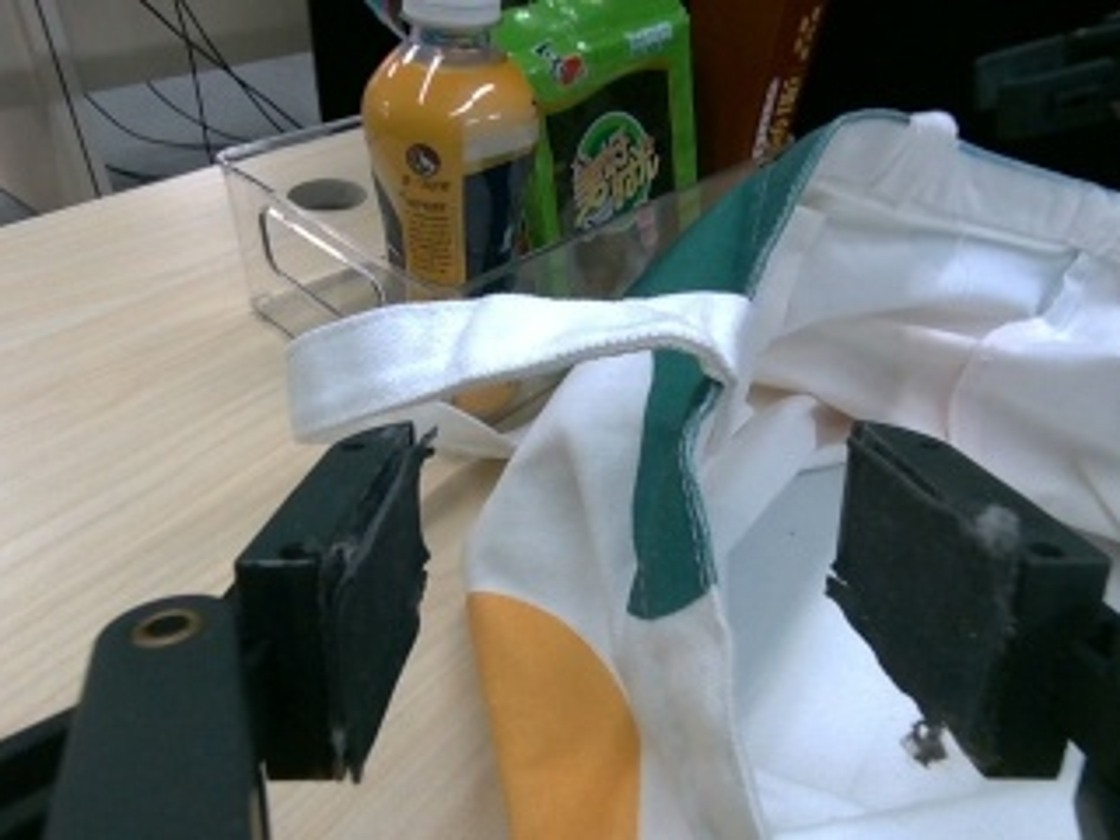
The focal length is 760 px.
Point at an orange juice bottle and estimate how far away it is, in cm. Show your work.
Location: (449, 113)
Edges: (369, 148), (533, 148)
Apparent size = 533 − 369 = 164 px
True size ≈ 5.5 cm
Depth = focal length × true size / apparent size = 760 × 5.5 / 164 = 25.5 cm
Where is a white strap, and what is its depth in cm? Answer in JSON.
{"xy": [407, 355], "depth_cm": 11.8}
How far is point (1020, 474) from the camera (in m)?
0.301
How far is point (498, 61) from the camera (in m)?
0.242
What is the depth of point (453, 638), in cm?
24.9
